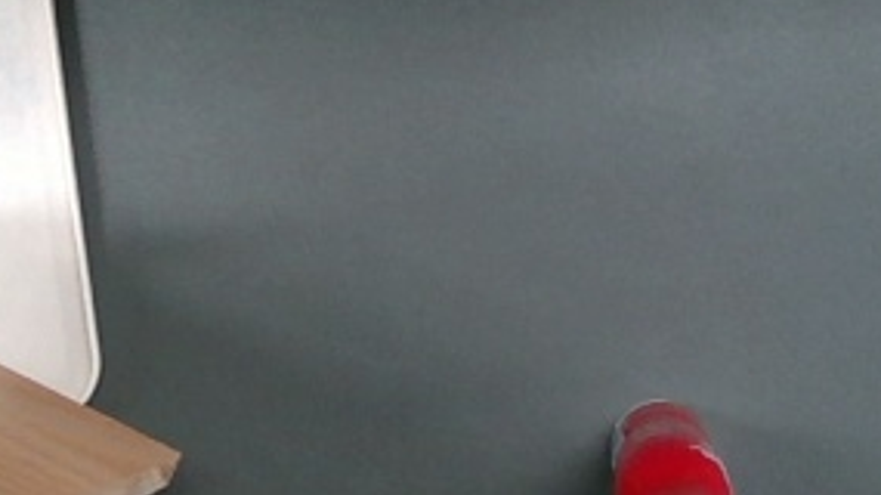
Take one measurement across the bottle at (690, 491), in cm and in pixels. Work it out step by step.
Real size ≈ 5.1 cm
Opposite edges: (616, 491), (731, 491)
Size in the image = 731 - 616 = 115 px
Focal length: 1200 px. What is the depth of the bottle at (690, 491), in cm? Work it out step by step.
Distance = focal length * real size / size in the image = 1200 * 5.1 / 115 = 53.2 cm
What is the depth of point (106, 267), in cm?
66.5
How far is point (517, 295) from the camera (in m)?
0.65
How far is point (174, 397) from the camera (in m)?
0.67
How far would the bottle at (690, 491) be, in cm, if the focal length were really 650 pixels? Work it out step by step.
Distance = focal length * real size / size in the image = 650 * 5.1 / 115 = 28.8 cm
